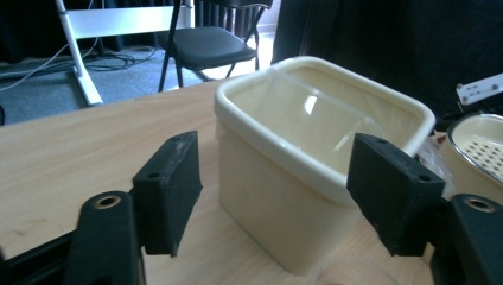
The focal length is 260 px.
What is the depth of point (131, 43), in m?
2.011
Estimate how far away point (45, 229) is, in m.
0.259
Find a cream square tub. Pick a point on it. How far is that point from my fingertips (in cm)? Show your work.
Where the fingertips would meet: pixel (273, 159), depth ≈ 11.4 cm
Cream square tub: pixel (287, 213), depth ≈ 21.2 cm
Forward = object depth - fingertip depth = 21.2 - 11.4 = 9.8 cm
Right of the fingertips ≈ 2.0 cm
Down from the fingertips ≈ 5.0 cm
Straight-line distance = √(forward² + right² + down²) = √(9.8² + 2.0² + 5.0²) = 11.2 cm
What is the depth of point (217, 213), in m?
0.301
